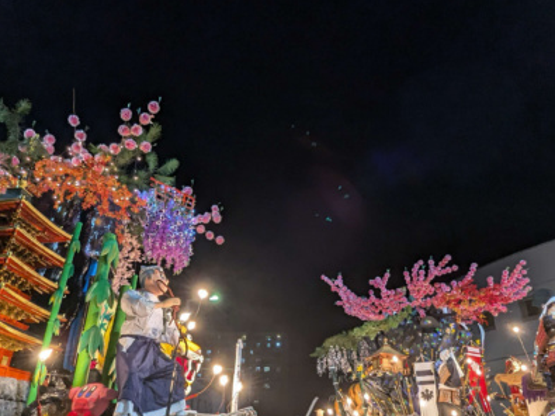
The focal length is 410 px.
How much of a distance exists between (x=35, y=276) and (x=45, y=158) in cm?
540

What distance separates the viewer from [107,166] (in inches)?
481

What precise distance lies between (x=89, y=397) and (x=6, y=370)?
1.67 metres

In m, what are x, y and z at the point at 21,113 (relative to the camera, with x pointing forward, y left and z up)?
(11.87, 7.29, 2.61)

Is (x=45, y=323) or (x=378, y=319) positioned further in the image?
(x=378, y=319)

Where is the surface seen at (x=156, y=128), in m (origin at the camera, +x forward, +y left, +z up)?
(13.24, 3.84, 2.41)

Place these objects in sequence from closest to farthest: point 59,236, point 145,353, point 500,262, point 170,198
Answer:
point 145,353
point 59,236
point 170,198
point 500,262

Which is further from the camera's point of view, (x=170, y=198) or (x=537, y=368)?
(x=170, y=198)

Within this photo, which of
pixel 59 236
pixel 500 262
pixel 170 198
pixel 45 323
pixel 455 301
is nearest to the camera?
pixel 59 236

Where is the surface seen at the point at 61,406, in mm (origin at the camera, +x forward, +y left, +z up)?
(5891, 3341, -3077)

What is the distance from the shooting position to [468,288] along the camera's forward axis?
17188mm

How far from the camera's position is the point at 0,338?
6385 mm

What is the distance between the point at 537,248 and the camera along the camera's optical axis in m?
20.4

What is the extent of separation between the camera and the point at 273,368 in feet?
126

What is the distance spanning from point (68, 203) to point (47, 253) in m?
4.05

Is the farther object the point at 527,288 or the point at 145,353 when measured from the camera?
the point at 527,288

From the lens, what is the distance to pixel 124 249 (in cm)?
1309

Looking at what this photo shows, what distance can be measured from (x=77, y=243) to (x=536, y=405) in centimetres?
1109

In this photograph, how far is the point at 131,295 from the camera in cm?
712

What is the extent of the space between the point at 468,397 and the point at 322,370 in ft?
28.4

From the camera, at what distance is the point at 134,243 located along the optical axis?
13239 mm

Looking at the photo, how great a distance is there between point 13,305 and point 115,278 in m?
5.33

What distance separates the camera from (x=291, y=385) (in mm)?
27576
